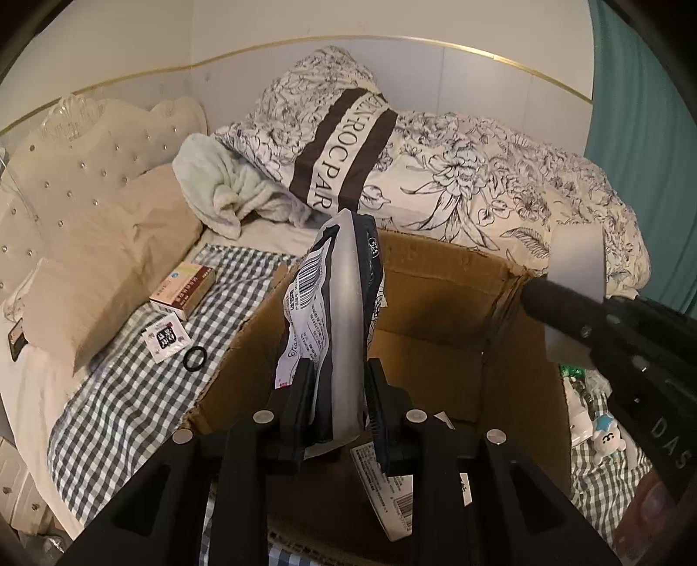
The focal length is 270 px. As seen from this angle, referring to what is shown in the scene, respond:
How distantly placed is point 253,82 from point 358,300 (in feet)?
4.79

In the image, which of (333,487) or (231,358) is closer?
(231,358)

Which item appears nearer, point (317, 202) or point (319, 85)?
point (317, 202)

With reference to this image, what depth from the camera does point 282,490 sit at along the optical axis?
208 millimetres

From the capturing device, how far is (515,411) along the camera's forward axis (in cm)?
18.7

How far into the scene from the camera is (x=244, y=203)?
1.788ft

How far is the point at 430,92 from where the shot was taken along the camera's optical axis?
821 mm

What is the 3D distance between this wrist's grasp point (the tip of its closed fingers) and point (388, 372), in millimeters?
197

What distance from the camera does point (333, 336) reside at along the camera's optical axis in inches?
3.80

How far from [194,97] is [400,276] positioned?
65.16 inches

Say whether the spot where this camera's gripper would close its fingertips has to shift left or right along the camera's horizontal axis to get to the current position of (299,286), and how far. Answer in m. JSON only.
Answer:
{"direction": "left", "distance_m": 0.019}

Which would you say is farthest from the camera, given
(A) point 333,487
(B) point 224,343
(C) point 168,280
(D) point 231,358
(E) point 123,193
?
(E) point 123,193

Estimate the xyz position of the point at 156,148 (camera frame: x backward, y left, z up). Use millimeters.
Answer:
(-909, 864, 717)

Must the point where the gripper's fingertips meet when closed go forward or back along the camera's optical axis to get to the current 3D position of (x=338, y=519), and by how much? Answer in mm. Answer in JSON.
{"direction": "forward", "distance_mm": 57}

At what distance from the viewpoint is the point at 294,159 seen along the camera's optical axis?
43.2cm

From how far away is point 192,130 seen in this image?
1.09 meters

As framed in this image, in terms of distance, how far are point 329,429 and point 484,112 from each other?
4.102 ft

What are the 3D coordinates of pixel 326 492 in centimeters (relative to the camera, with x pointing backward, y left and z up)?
(-20.9, 1.0, -18.5)

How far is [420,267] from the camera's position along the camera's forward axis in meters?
0.28

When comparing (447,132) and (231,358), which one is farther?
(447,132)

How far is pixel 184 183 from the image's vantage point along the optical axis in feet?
1.57

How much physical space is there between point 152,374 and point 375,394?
0.34m

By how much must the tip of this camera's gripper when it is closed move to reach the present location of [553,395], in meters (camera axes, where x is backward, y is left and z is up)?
(-0.008, -0.156, -0.035)

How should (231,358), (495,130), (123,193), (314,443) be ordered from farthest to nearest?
(495,130)
(123,193)
(231,358)
(314,443)

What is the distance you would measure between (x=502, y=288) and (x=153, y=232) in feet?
1.85

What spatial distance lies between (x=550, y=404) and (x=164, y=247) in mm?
587

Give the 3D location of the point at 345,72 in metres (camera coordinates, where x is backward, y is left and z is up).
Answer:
(-0.563, -0.021, 0.645)
